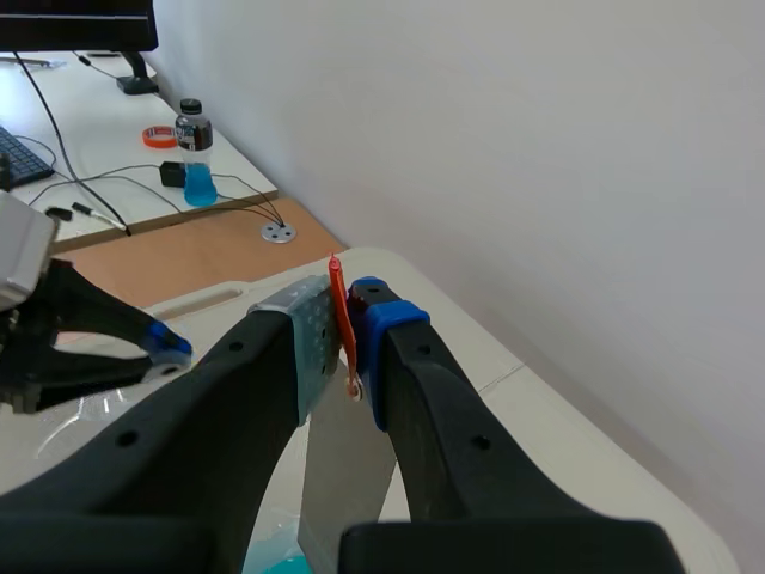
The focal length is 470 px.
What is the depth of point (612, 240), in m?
0.556
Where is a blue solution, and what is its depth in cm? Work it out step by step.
Location: (200, 191)
Edges: (200, 164), (200, 206)
Size in pixels = 206 - 164 = 42 px
Actual size ≈ 9.0 cm
Distance from the camera = focal length · actual size / size in pixels = 470 · 9.0 / 42 = 100.7 cm
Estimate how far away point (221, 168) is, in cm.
115.6
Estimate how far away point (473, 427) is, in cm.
6.9
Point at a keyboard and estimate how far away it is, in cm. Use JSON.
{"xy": [28, 168], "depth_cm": 100.3}
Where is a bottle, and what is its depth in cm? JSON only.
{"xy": [193, 126], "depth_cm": 91.1}
